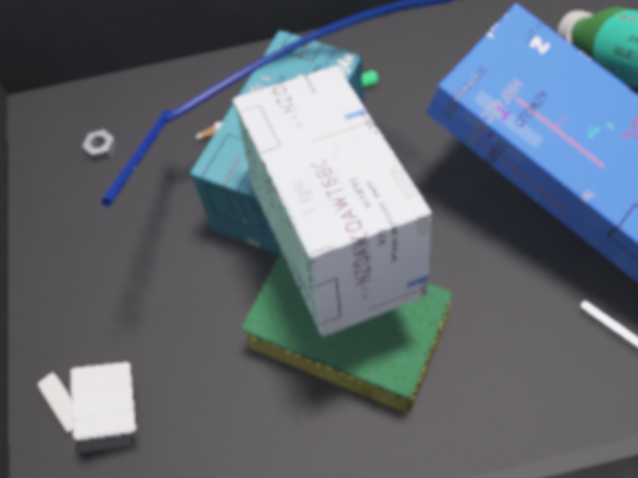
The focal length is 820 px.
The distance between the lens and the sponge near x=356, y=352 is four hundred eighty-eight millimetres.
The estimated depth of the block near x=102, y=408 from the camera is four hundred eighty-six millimetres.
Seen from the camera, pixel x=421, y=188 lies at a depth of five hundred seventy-five millimetres.
Between pixel x=393, y=65 and pixel x=626, y=201, the object deeper in the scene is pixel x=393, y=65.
The range from the camera to pixel x=274, y=123 is four hundred thirty millimetres.
The scene depth at pixel x=313, y=3 is six hundred twenty-eight millimetres.
The camera's distance to pixel x=604, y=296 comes out to five hundred twenty-five millimetres.
Relative to the camera, pixel x=44, y=22 sits at a depth of five hundred ninety millimetres.
